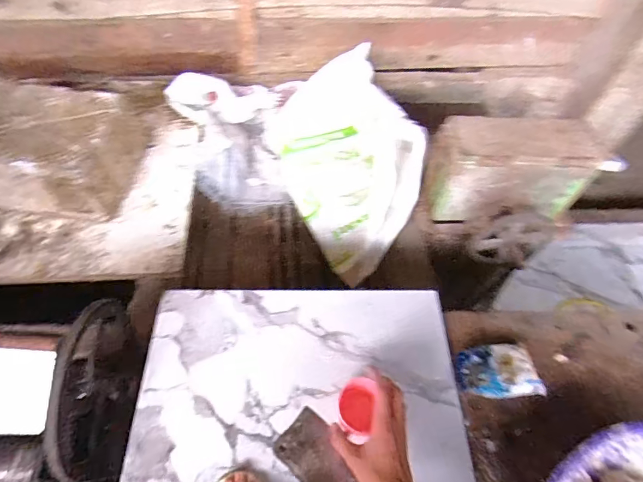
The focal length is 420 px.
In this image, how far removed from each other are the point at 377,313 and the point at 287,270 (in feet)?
1.875

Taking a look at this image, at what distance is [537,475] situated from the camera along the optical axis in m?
0.601

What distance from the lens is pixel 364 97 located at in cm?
142.6

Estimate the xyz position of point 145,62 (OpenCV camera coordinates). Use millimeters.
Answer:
(-613, -620, 1445)

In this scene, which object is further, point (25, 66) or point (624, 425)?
point (25, 66)

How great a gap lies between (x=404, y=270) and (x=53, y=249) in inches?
35.53

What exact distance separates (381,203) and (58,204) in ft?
2.715

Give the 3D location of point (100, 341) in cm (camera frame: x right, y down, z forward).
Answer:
(-34.2, 15.5, 64.3)

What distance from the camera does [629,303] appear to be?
178.0 centimetres

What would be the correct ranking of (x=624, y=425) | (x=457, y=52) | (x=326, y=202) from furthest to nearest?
(x=457, y=52) > (x=326, y=202) > (x=624, y=425)

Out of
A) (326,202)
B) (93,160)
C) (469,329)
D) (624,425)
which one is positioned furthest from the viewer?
(326,202)

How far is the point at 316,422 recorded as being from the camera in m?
0.625

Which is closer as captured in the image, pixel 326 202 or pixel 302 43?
pixel 326 202

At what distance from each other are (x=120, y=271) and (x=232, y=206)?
1.379 feet

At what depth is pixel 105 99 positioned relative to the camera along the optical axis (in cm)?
111.2

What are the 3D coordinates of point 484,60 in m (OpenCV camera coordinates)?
(0.658, -0.729, 1.678)

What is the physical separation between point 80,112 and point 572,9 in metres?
1.744

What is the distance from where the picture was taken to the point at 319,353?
27.35 inches

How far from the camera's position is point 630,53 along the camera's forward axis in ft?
4.778

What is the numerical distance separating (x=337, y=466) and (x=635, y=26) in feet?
5.777

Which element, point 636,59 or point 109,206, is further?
point 636,59

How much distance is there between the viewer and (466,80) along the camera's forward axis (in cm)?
153.1

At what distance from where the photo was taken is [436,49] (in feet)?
5.250
